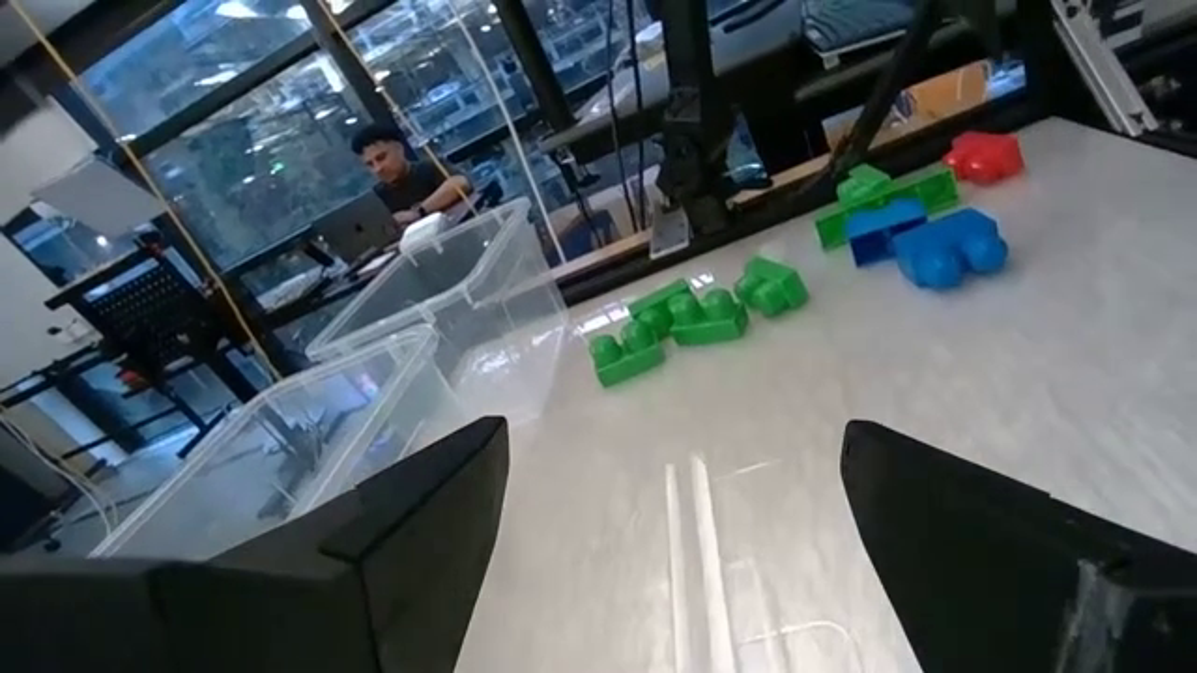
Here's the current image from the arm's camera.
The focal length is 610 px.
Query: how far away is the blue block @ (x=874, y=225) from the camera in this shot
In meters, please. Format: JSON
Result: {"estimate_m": 0.509}
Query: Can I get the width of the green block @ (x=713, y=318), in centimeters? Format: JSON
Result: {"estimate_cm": 4.1}
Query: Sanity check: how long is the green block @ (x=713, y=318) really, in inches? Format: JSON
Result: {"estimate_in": 2.5}
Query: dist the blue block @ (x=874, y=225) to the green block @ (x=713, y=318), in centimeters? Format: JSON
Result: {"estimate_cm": 15.6}
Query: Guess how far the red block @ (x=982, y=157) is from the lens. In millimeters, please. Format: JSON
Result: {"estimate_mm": 534}
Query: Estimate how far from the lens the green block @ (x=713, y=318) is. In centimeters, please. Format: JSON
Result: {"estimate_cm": 52.6}
